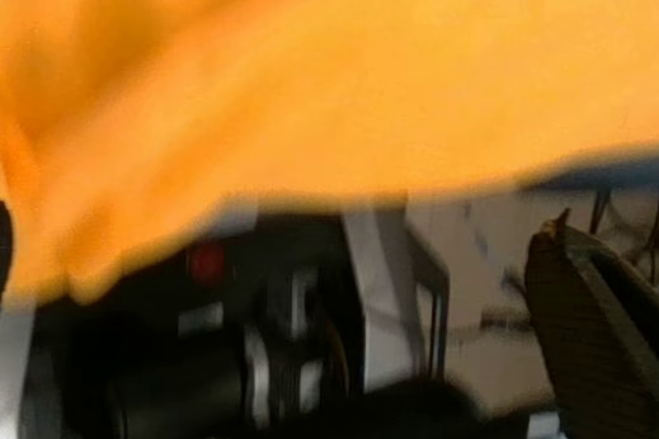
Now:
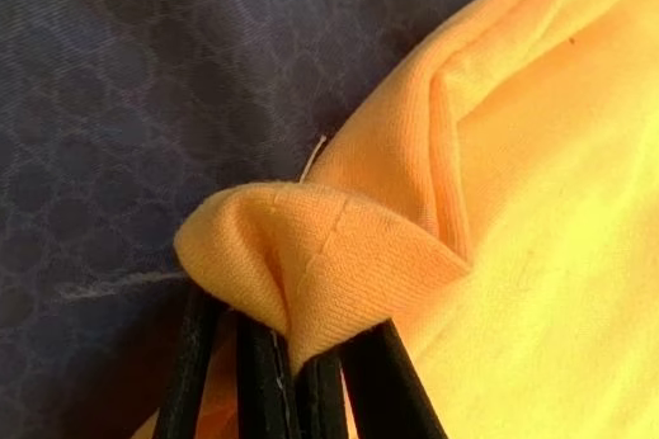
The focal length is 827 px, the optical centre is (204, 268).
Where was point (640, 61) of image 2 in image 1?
out of view
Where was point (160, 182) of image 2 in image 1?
out of view
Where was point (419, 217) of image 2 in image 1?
out of view
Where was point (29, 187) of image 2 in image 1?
out of view
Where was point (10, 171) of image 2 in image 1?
out of view
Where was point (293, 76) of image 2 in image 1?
out of view
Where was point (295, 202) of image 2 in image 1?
out of view
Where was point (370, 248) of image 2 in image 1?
out of view
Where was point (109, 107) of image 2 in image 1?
out of view
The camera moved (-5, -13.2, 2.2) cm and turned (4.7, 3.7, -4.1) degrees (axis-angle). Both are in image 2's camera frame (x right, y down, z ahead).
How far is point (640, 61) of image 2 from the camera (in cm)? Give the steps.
Same point in image 1: out of view, so can't triangulate
Depth ≈ 15.3 cm
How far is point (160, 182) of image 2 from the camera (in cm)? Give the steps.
Same point in image 1: out of view, so can't triangulate
Depth ≈ 12.1 cm
